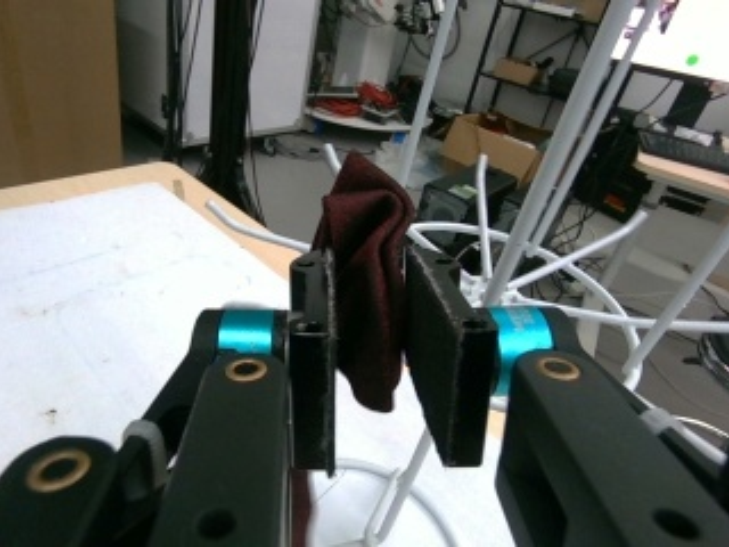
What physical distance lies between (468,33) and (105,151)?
246.3 centimetres

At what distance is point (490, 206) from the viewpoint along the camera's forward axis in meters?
1.652

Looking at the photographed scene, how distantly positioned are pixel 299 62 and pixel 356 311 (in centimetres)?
275.0

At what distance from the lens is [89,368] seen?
1.197ft

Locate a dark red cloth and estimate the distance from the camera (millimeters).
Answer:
[367,283], 100 millimeters

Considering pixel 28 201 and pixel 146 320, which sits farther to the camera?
pixel 28 201

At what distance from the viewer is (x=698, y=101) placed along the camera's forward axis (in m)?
1.484

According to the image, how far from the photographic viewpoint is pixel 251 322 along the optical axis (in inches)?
3.19

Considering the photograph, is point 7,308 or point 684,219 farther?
point 684,219

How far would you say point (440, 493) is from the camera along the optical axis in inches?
13.60

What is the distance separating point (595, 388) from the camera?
66 mm

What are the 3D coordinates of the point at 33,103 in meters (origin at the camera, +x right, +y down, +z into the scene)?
(-1.188, -0.610, 1.662)

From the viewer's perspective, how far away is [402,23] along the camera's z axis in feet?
9.404

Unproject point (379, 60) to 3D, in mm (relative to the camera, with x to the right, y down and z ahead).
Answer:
(88, -1362, 3176)

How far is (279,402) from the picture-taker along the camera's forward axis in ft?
0.199

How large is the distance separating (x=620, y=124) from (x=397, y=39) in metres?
1.503

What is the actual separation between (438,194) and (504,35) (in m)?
2.069

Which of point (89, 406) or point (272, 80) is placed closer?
point (89, 406)
